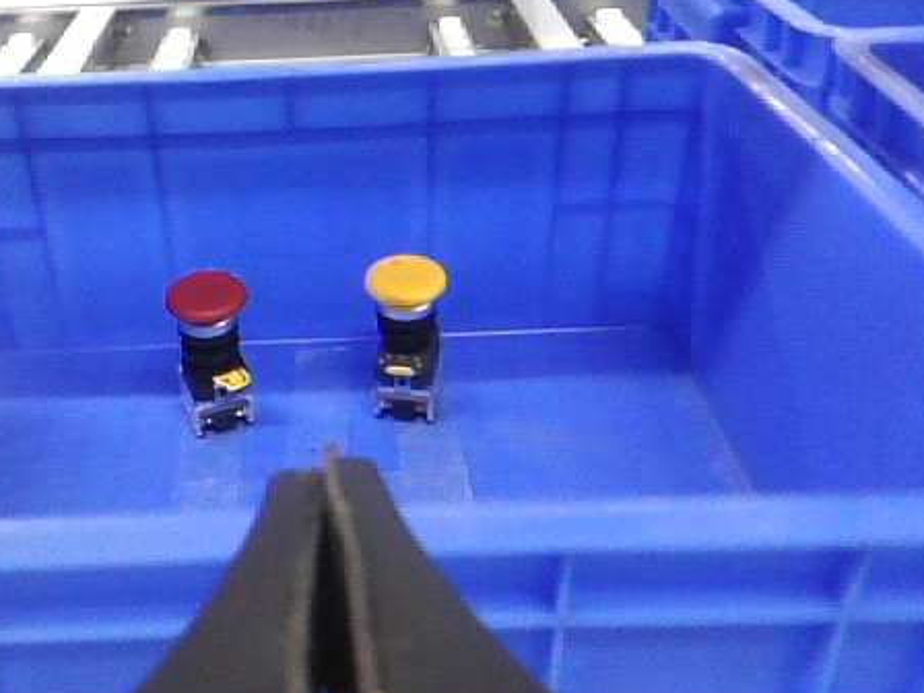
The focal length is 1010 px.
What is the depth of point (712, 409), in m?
0.48
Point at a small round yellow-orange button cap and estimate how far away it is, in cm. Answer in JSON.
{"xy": [405, 281], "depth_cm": 46.9}
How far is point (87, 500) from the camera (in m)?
0.46
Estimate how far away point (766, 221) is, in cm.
42.2
